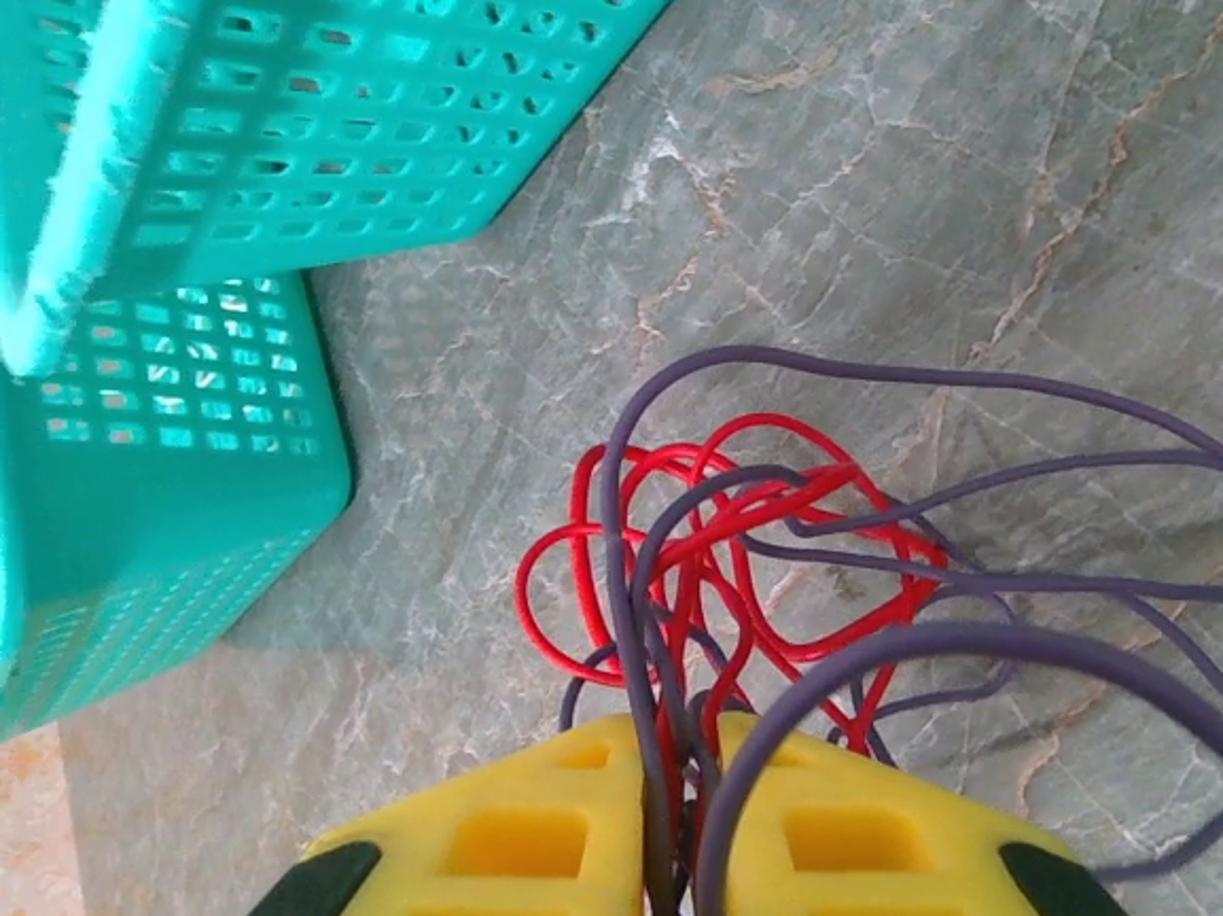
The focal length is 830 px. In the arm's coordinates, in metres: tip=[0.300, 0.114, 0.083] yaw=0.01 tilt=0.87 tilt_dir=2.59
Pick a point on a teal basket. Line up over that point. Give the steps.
Teal basket: pixel (176, 463)
Going straight down, the gripper lands at: (971, 637)
Offset right in the picture ≈ -0.206 m
Offset up in the picture ≈ 0.025 m
Picture right, in the arm's axes = (cos(yaw), sin(yaw)) = (cos(0.01), sin(0.01)) = (1.000, 0.010)
Picture up, in the arm's axes = (-sin(yaw), cos(yaw)) = (-0.010, 1.000)
Move = offset right × picture right + offset up × picture up = -0.206 × (1.000, 0.010) + 0.025 × (-0.010, 1.000) = (-0.206, 0.023) m
New position = tip + move = (0.300, 0.114) + (-0.206, 0.023) = (0.094, 0.137) m
Length of the move = √((-0.206)² + 0.023²) = 0.207 m
Already lined up (within 0.02 m)? 0.207 ≥ 0.02, so no
